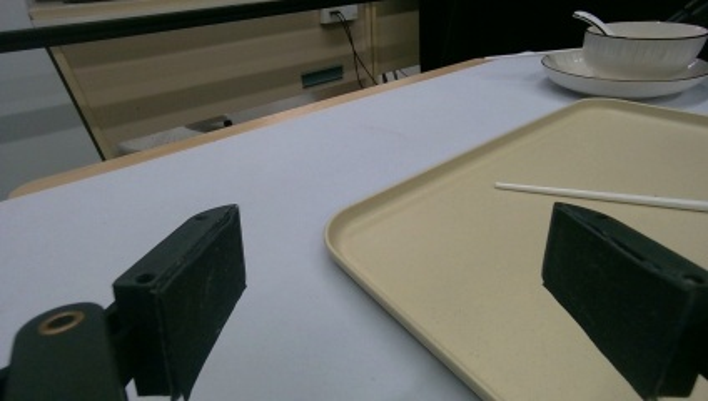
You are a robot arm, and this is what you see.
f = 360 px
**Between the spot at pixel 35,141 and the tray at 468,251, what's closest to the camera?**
the tray at 468,251

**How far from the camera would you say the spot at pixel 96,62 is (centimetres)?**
109.8 cm

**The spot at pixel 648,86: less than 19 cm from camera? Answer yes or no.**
no

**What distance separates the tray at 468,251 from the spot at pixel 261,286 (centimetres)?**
12.6 cm

